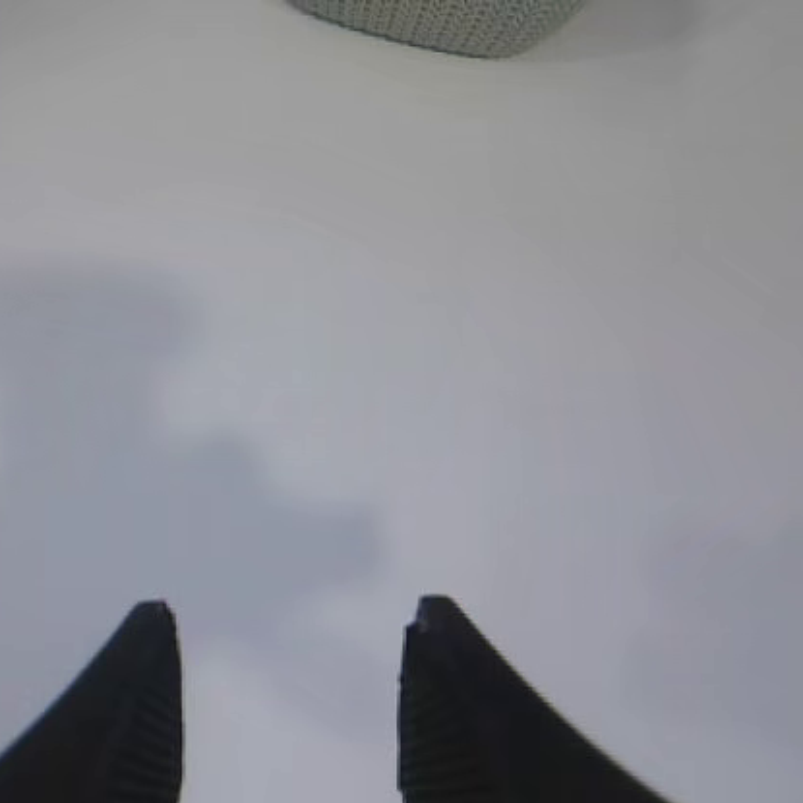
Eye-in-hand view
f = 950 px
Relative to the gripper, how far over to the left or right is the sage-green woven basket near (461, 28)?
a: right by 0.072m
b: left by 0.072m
a: right by 0.072m
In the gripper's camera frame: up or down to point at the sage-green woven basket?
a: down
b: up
b: up
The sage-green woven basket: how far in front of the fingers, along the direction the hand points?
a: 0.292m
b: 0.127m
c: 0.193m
a: 0.292m
